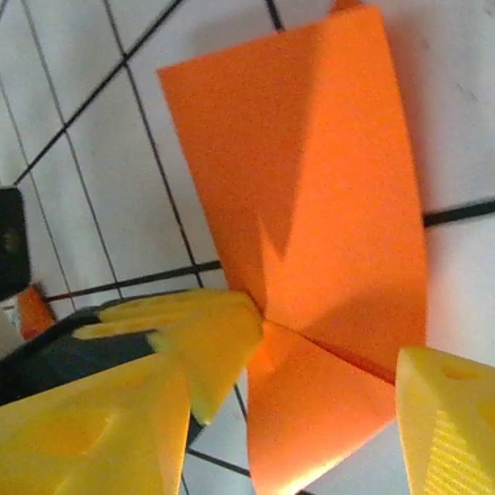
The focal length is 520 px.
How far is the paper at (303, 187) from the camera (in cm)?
16.1
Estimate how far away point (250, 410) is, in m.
0.211
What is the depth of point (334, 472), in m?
0.191
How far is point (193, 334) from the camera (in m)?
0.169
